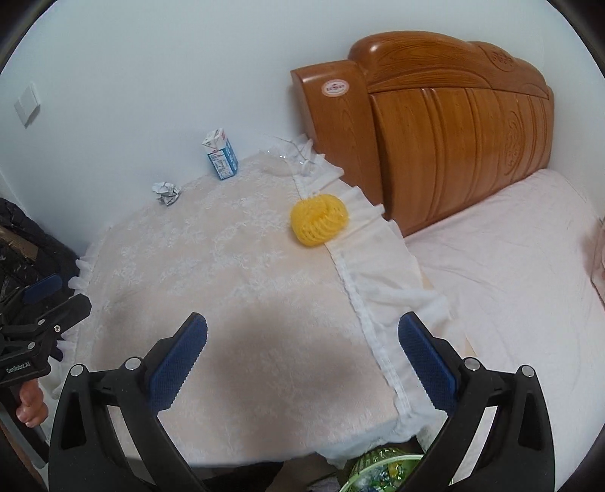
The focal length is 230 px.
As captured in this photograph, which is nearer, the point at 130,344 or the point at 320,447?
the point at 320,447

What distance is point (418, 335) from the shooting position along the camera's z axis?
83mm

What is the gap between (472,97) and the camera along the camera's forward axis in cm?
42.1

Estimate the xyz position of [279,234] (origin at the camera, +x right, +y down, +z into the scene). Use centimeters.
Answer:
(-3.4, -2.3, 35.4)

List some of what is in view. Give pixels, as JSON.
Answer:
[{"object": "green basket", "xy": [382, 471]}]

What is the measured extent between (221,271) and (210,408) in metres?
0.20

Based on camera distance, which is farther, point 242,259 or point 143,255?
point 143,255

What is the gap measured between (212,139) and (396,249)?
0.40m

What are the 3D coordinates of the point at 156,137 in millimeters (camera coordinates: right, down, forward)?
(-335, -260, 419)

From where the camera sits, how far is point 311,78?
0.36m

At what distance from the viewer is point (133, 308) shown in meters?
0.33

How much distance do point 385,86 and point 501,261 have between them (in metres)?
0.60

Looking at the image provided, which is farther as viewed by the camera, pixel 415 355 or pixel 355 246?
pixel 355 246

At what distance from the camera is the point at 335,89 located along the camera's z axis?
0.38 m

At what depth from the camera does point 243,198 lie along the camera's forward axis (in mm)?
436

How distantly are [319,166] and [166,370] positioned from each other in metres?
0.43

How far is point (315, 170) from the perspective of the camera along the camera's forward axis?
43.0cm

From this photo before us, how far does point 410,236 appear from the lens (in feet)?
2.15
